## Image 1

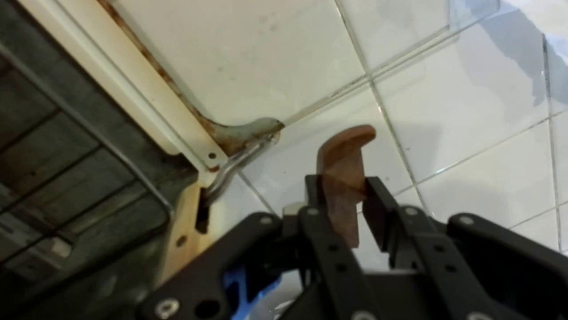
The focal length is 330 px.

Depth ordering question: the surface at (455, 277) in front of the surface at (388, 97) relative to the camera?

Yes.

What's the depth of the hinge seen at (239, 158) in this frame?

The hinge seen at (239, 158) sits about 188 mm away.

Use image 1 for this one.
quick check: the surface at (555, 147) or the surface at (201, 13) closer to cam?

I'd say the surface at (201, 13).

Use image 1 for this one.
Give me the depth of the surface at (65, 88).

The depth is 167 mm.

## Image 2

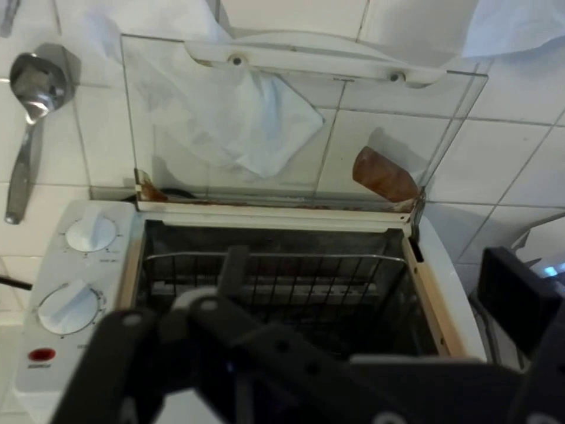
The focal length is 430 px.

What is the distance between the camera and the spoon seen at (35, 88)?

The camera is 332 mm from the spoon seen at (35, 88).

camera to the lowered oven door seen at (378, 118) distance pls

It's 398 mm away.

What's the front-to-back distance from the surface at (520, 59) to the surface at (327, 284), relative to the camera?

138 mm more distance.

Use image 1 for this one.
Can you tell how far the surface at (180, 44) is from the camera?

Roughly 185 mm from the viewpoint.

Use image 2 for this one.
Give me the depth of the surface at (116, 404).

It's 82 mm away.

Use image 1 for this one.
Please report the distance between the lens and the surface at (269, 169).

I'd say 242 mm.

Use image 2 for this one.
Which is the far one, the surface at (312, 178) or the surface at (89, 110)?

the surface at (312, 178)

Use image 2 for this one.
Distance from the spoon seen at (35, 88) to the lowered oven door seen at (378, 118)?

approx 286 mm

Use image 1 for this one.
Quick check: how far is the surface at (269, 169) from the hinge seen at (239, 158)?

About 56 mm apart.

